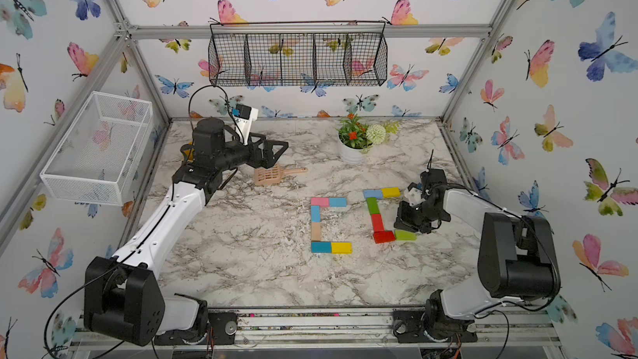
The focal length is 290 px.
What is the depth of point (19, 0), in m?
0.62
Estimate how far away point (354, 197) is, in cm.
99.6
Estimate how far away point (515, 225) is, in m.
0.50
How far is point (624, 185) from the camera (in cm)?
59.0
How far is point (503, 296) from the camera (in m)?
0.47
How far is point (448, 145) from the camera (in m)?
1.18
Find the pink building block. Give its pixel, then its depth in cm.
(323, 202), 97.9 cm
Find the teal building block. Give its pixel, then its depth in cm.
(319, 246), 89.0 cm
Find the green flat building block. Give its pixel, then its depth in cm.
(373, 206), 98.8 cm
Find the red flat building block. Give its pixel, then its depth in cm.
(378, 225), 93.6 cm
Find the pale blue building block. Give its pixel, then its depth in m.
(368, 193), 1.004 m
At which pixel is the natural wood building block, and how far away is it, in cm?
(316, 228), 92.1 cm
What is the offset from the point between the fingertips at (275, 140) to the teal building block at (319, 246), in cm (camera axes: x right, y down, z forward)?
12.7, 32.0, 11.7
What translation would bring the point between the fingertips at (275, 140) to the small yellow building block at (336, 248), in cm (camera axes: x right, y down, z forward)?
17.5, 32.1, 10.9
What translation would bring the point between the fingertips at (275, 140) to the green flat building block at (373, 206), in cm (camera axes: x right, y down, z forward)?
31.6, 21.6, 21.5
